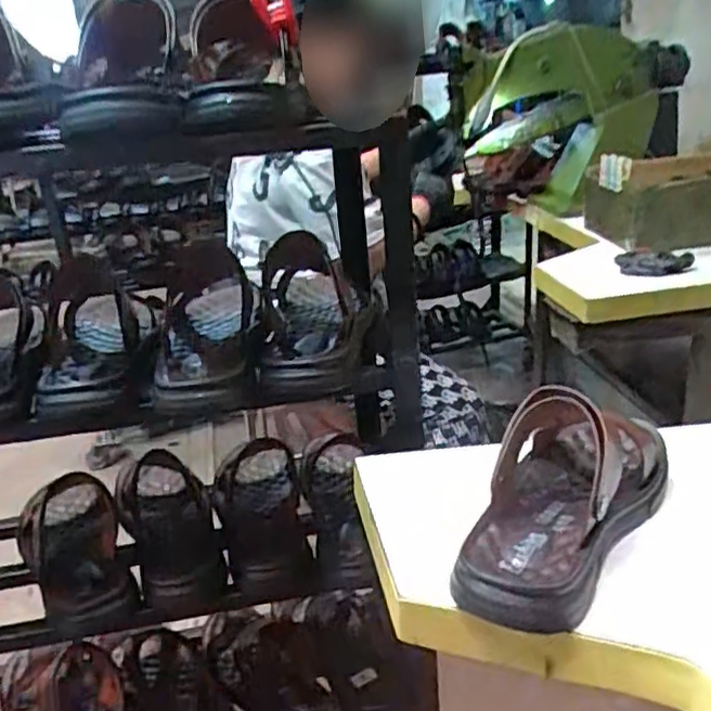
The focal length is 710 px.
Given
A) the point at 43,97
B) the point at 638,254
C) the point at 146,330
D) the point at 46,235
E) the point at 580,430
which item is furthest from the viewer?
the point at 46,235

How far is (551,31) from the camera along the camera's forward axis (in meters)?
1.38

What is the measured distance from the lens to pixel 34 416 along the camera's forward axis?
2.028ft

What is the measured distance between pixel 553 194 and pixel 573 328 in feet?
2.58

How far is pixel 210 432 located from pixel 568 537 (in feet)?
5.96

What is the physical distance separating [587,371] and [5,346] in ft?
5.40

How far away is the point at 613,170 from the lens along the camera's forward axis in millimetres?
1239

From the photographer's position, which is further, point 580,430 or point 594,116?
point 594,116

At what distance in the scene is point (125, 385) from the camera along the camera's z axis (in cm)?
61.3

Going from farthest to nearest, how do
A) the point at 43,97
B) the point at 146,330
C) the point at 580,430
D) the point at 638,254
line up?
1. the point at 638,254
2. the point at 146,330
3. the point at 580,430
4. the point at 43,97

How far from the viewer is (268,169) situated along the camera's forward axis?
4.233ft

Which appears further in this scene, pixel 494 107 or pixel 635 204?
pixel 494 107

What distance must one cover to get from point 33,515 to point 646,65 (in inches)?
54.98

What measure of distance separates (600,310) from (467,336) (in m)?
1.65

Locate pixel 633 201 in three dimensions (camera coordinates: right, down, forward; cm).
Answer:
(47.7, -26.5, 122.3)

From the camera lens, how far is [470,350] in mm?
2415

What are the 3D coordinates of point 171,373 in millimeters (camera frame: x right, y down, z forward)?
(-163, 16, 631)

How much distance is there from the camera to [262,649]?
0.88 metres

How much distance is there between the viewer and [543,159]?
1762 mm

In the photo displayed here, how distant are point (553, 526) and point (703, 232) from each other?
89.9 centimetres

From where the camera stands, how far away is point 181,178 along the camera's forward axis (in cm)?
160.1

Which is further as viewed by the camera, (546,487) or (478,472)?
(478,472)

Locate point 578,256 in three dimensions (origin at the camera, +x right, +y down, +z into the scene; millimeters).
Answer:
(373, -166, 1193)
